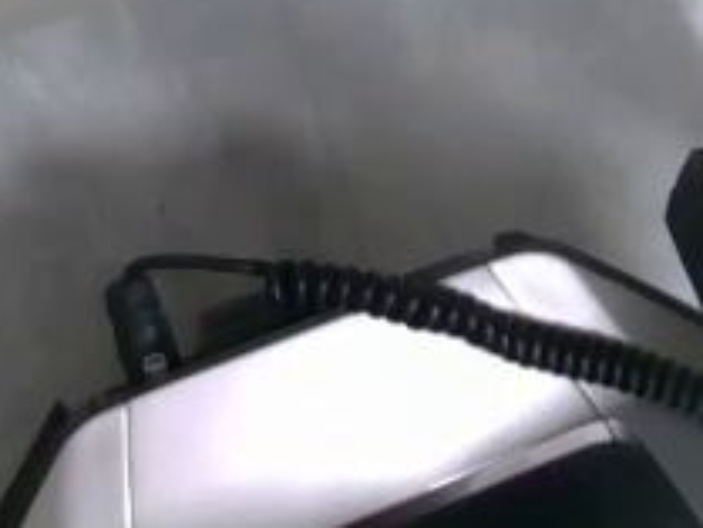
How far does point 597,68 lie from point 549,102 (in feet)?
0.14

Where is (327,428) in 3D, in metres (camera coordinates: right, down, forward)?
(-0.012, 0.074, 0.492)

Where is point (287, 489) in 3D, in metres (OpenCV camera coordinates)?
(-0.030, 0.100, 0.488)

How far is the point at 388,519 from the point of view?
0.50 metres

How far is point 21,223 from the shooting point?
0.67 m

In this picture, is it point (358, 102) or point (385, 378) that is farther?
point (358, 102)

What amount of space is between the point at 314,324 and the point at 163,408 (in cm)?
7.7

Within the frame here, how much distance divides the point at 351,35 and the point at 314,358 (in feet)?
1.05

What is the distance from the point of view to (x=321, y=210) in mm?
727

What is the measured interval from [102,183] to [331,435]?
0.28m

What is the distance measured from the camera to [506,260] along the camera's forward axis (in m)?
0.52

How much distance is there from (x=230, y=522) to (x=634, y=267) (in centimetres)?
40.5

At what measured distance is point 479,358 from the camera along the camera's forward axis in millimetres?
503

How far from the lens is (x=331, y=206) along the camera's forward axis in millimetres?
729

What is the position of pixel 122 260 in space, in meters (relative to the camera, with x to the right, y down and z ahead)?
(-0.148, -0.002, 0.688)

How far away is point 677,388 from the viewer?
0.52 metres

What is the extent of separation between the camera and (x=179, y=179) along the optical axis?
70.0cm

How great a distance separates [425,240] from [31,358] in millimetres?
271

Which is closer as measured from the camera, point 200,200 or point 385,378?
point 385,378

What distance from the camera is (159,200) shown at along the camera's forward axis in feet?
2.28
